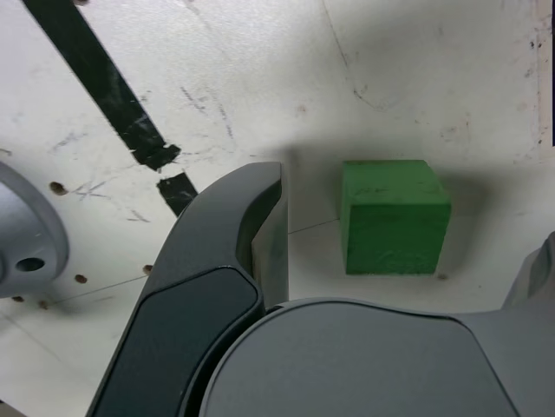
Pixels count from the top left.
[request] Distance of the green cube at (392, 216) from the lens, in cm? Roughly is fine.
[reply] About 13 cm.
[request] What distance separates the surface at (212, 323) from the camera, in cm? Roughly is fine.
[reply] About 6 cm.
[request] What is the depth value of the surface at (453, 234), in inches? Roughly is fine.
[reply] About 7 in.
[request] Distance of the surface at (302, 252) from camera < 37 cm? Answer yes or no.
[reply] Yes.
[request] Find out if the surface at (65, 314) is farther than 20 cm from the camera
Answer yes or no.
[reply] Yes.
